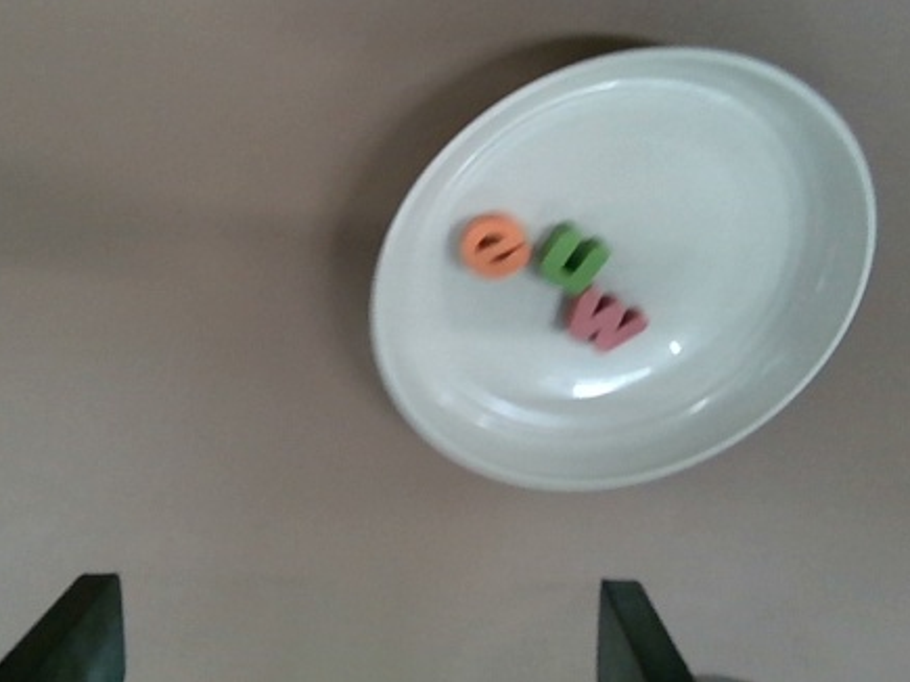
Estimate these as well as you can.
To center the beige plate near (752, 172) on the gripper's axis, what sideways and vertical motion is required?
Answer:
right 14.0 cm; up 9.2 cm
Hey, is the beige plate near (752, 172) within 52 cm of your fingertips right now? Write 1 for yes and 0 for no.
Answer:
1
